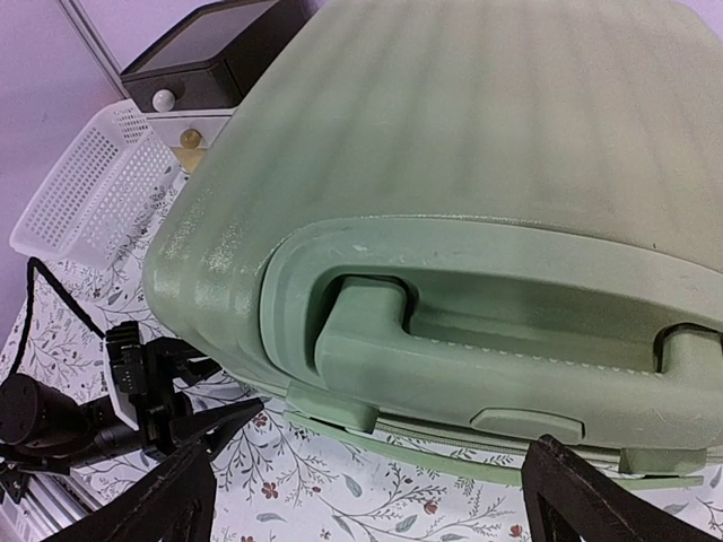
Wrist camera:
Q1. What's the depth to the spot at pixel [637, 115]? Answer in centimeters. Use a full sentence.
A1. The range from the camera to the spot at pixel [637, 115] is 15.4 cm.

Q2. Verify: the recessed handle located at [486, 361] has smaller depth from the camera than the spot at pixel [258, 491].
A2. Yep.

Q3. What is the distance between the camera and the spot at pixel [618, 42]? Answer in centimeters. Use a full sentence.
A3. The z-distance from the camera to the spot at pixel [618, 42] is 19.2 cm.

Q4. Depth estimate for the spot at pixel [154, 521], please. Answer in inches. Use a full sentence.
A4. The range from the camera to the spot at pixel [154, 521] is 2.4 in.

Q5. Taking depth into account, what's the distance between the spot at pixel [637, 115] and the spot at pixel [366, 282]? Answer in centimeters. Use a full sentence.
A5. As the crow flies, the spot at pixel [637, 115] to the spot at pixel [366, 282] is 16.5 cm.

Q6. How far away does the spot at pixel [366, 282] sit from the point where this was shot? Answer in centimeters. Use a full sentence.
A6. The distance between the lens and the spot at pixel [366, 282] is 14.6 cm.

